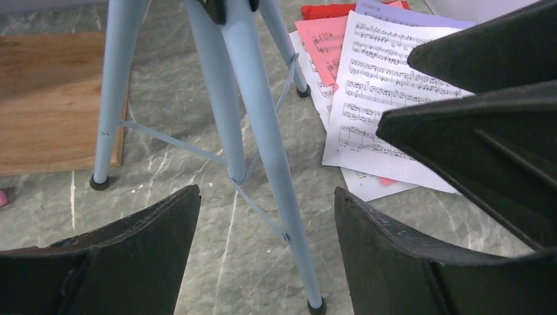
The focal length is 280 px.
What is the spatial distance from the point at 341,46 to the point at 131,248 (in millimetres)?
460

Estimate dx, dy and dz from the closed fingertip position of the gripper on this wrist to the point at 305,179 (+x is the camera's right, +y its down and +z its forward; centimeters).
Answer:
(4.1, 0.9, 21.7)

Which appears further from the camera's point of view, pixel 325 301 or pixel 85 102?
pixel 85 102

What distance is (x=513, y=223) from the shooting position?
105 mm

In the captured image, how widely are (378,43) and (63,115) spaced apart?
0.478 metres

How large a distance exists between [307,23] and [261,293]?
412mm

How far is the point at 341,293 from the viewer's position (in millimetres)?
314

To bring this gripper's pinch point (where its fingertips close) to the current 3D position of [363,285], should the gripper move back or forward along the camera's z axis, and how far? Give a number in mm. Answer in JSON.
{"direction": "back", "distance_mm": 48}

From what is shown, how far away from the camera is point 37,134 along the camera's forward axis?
0.352 meters

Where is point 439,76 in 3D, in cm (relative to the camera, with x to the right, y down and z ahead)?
(10.3, -5.3, 18.0)

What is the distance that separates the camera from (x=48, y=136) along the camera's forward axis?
0.352 m

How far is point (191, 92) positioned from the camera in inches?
16.07

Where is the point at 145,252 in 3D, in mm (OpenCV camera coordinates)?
(-42, 30, 90)

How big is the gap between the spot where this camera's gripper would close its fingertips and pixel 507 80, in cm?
15.6

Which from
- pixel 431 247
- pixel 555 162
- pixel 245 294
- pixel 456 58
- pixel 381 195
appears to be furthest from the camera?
pixel 381 195

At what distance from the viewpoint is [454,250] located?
7.2 centimetres

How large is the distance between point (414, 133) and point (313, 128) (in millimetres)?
285

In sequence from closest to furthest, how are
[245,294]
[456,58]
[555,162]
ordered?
[555,162]
[456,58]
[245,294]

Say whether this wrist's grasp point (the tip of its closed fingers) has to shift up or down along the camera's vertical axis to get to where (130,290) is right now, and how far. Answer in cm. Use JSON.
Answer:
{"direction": "down", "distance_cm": 2.1}

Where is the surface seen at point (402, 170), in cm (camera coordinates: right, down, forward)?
(16.5, 1.5, 37.6)

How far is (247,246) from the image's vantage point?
0.328 meters

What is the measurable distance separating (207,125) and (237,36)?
0.263m

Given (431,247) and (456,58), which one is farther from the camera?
(456,58)

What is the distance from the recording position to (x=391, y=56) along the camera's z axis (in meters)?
0.461

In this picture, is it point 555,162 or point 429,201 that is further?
point 429,201

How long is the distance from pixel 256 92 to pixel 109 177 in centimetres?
28.8

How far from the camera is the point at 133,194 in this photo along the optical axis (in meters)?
0.343
